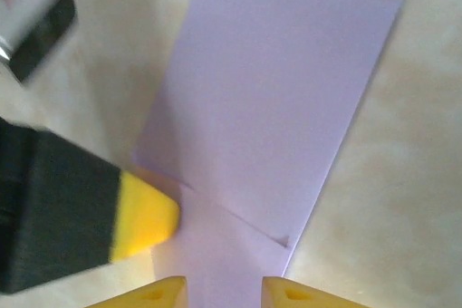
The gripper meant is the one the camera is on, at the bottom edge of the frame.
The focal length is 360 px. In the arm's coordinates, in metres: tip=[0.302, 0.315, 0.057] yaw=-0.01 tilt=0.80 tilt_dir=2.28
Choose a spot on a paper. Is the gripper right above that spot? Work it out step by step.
Paper: at (268, 110)
Where the gripper would land: (299, 266)
Offset right in the picture: about -0.011 m
Offset up in the picture: about 0.062 m
Picture right, in the arm's axes = (cos(yaw), sin(yaw)) = (cos(-0.01), sin(-0.01)) = (1.000, -0.010)
Picture up, in the arm's axes = (-sin(yaw), cos(yaw)) = (0.010, 1.000)
Move = offset right * picture right + offset up * picture up = -0.011 * (1.000, -0.010) + 0.062 * (0.010, 1.000) = (-0.010, 0.062) m
New position = tip + move = (0.302, 0.315) + (-0.010, 0.062) = (0.292, 0.377) m
Length of the move = sqrt((-0.010)^2 + 0.062^2) = 0.063 m
Lined up (within 0.02 m)? 0.063 >= 0.02, so no
